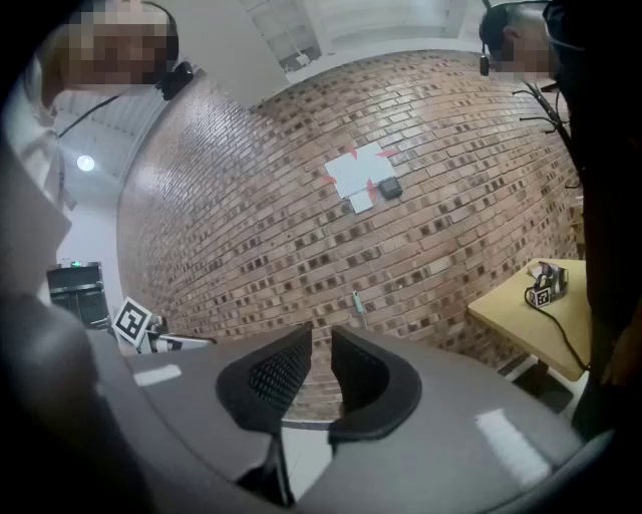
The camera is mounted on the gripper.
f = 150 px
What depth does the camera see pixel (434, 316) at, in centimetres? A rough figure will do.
Approximately 61 cm.

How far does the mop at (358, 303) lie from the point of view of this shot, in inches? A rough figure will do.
Approximately 28 in.

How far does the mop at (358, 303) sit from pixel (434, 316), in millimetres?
Approximately 396 mm.

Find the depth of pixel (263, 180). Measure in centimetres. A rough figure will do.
Approximately 83 cm.

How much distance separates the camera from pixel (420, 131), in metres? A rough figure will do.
Approximately 0.60 m.

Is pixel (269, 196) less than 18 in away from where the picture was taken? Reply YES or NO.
NO.

